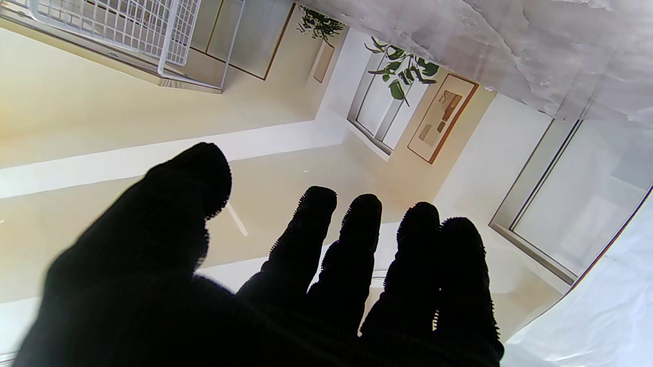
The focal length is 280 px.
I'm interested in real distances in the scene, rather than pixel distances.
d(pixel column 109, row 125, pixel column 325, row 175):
395 millimetres
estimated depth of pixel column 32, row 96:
481 millimetres
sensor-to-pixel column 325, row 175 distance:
536 millimetres
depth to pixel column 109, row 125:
490 millimetres
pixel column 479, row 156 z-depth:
540 millimetres
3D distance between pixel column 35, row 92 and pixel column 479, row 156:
819 millimetres
